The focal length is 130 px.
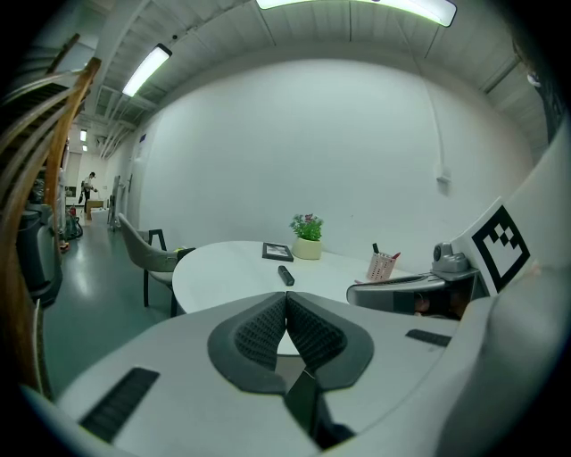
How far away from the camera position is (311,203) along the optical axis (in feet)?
2.506

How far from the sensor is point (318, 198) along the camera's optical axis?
2.468 ft

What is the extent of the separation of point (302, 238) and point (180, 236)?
49.40 inches

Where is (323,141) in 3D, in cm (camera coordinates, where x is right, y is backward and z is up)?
(23.8, -72.4, 50.5)

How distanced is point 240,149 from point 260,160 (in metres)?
0.208

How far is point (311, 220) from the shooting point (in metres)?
0.587

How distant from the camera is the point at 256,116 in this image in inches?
33.70

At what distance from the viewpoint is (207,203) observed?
1.017m

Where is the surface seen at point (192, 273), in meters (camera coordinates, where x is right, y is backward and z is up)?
(-0.225, -0.285, -0.119)

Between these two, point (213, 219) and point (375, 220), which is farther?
point (213, 219)

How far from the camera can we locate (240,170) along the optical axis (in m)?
0.905

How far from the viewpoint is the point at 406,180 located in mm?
591

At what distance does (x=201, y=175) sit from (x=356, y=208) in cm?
122.6

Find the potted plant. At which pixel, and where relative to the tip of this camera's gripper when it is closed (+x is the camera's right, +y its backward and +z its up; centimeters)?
[307, 238], offset (9.4, -47.4, -0.7)

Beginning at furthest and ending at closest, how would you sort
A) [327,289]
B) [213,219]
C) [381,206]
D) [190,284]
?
[213,219] > [381,206] > [327,289] > [190,284]

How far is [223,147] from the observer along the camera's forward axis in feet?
3.137

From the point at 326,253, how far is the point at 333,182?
15.72 inches

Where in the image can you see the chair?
(144, 253)

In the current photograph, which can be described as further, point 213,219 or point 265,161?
point 213,219

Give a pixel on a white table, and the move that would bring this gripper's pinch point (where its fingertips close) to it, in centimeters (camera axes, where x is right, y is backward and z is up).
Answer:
(223,267), offset (-18.0, -24.7, -6.7)

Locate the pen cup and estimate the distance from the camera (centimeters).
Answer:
(381, 265), 41.9 centimeters
